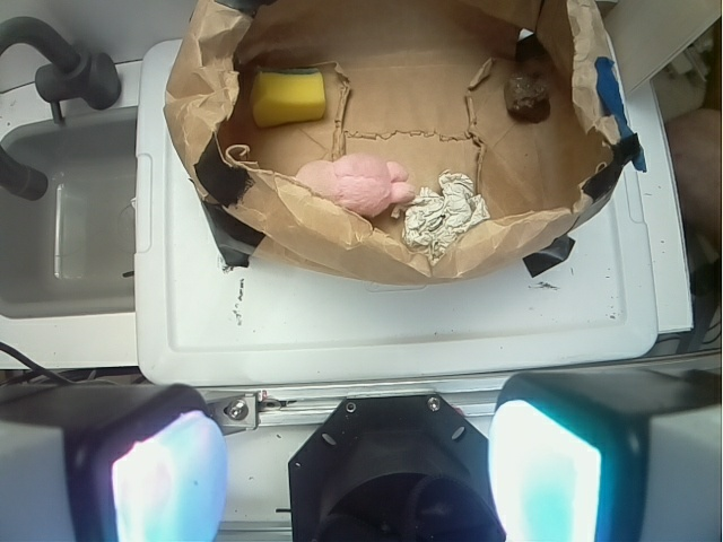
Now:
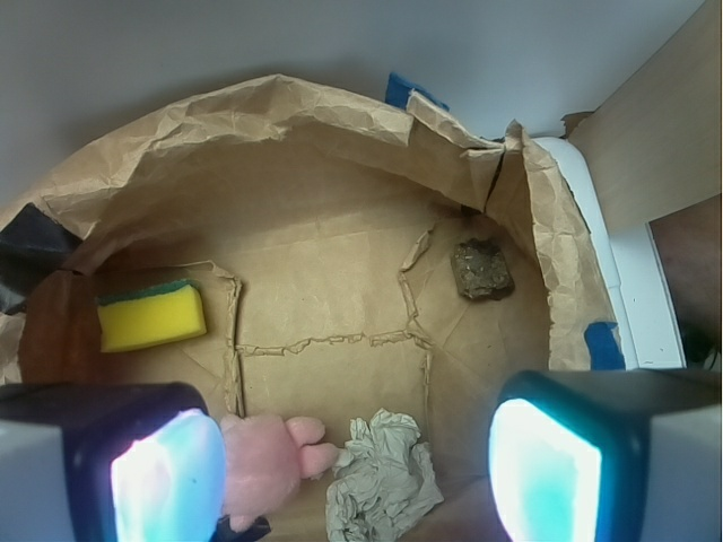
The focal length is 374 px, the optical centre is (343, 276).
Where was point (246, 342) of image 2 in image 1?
[350, 128]
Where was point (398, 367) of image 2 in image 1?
[458, 157]
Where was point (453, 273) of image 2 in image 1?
[505, 100]
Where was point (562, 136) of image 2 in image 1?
hidden
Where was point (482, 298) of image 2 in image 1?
[525, 117]
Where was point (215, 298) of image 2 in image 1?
[330, 96]
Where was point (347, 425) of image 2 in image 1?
[417, 191]
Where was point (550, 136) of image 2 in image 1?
hidden
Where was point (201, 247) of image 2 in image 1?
[322, 62]
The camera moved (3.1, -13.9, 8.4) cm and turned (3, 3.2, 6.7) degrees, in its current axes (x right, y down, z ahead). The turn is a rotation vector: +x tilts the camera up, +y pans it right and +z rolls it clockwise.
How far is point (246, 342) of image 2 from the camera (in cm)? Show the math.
In image 1: (350, 128)
Lens distortion: small
Without the rotation = (350, 128) rotated by (-3, -3.2, -6.7) degrees = (313, 151)
Parallax in y = 151 - 342 = -191 px
Pixels from centre = 151 - 276 = -125 px
Depth = (focal length * move down - pixels from centre * move ahead) / parallax = (374 * (-13.9) - (-125) * 8.4) / (-191) = (-5198.6 - (-1050)) / (-191) = -4148.6 / (-191) = 21.7 cm
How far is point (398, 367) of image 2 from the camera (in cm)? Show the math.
In image 1: (458, 157)
Lens distortion: small
Without the rotation = (458, 157) rotated by (-3, -3.2, -6.7) degrees = (421, 169)
Parallax in y = 169 - 367 = -198 px
Pixels from centre = 169 - 276 = -107 px
Depth = (focal length * move down - pixels from centre * move ahead) / parallax = (374 * (-13.9) - (-107) * 8.4) / (-198) = (-5198.6 - (-898.8)) / (-198) = -4299.8 / (-198) = 21.7 cm
